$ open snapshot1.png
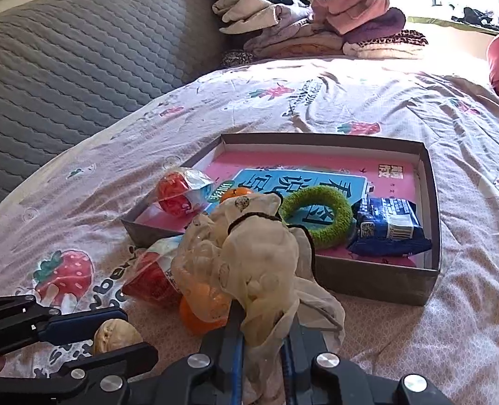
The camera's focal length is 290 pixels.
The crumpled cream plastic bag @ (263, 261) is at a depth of 10 cm.
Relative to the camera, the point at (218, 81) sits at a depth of 90 cm.
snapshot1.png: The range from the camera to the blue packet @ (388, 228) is 20 cm.
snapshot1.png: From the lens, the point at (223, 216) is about 13 cm away.
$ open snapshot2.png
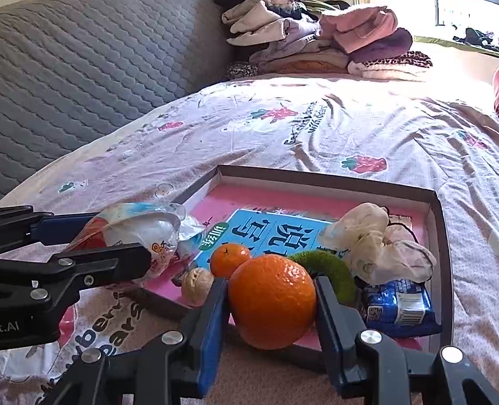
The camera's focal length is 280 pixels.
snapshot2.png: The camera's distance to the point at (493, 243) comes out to 22 cm.
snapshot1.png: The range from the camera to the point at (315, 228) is 26 cm.
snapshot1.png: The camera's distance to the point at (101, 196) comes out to 41 cm.
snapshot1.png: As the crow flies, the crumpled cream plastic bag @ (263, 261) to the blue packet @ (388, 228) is 14 cm.
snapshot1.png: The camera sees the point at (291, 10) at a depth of 113 cm.
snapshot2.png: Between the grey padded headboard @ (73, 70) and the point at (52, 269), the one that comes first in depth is the point at (52, 269).
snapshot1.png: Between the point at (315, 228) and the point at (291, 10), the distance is 130 cm.
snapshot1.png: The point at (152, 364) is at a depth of 13 cm.
